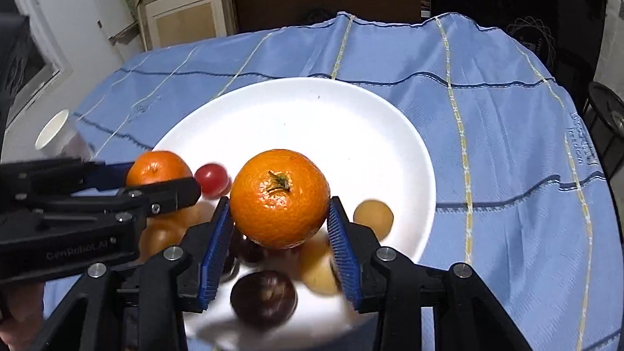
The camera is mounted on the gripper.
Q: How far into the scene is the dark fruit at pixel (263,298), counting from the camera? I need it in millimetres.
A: 138 millimetres
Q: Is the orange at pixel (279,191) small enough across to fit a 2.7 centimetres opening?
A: nope
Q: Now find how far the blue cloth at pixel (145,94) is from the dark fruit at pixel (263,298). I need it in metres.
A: 0.42 metres
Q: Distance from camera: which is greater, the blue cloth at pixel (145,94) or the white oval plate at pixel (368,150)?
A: the blue cloth
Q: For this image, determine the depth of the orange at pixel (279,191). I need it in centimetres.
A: 10 centimetres
